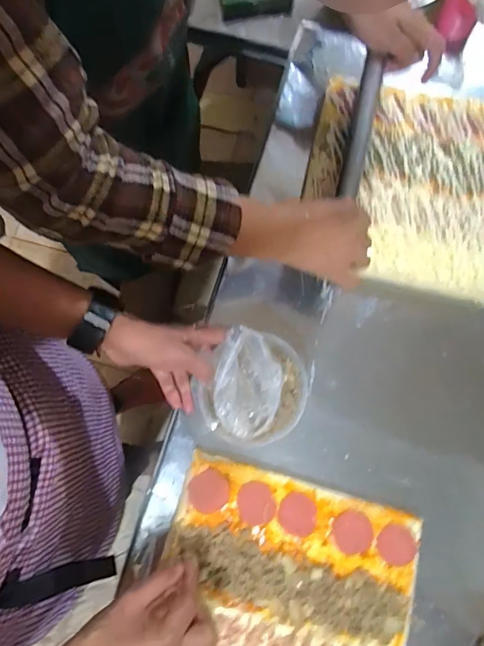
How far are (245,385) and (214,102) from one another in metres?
1.297

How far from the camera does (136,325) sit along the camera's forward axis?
38.7 centimetres

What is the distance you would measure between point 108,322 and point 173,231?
0.317 feet

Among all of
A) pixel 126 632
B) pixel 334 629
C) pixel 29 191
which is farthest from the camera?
pixel 334 629

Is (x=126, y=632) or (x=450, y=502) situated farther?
(x=450, y=502)

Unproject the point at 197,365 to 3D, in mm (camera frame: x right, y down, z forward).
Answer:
(-42, 39, 408)

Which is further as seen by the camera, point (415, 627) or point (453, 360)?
point (453, 360)

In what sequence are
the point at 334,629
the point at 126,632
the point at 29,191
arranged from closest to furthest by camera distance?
1. the point at 29,191
2. the point at 126,632
3. the point at 334,629

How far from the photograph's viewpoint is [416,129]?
0.543 meters

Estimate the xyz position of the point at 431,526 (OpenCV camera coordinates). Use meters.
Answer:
(0.205, 0.219, 0.481)

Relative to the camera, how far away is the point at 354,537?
0.457m

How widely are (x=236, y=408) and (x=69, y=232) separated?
0.220m

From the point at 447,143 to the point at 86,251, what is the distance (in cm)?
65.3

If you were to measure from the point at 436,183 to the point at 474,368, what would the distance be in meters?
0.230

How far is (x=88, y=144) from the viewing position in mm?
302

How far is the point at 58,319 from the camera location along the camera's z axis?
1.155 ft

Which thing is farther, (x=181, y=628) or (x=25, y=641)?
(x=25, y=641)

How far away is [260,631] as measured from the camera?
0.433 m

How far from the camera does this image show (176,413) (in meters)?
0.492

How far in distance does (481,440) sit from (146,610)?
0.397 metres

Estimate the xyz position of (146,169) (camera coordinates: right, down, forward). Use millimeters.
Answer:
(-76, -122, 337)

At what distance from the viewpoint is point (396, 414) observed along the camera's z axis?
521 millimetres

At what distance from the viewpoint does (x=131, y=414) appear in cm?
122.4
